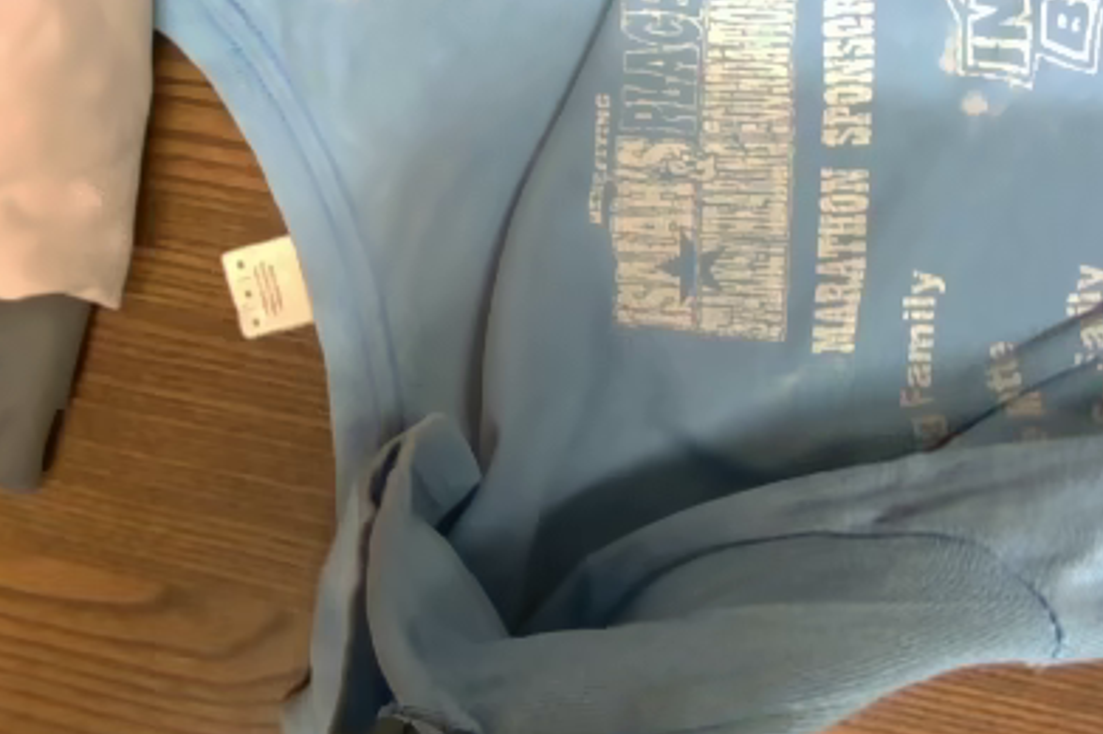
width across the white care label @ (266, 283): 23 millimetres
the white care label @ (266, 283) camera distance: 274 millimetres
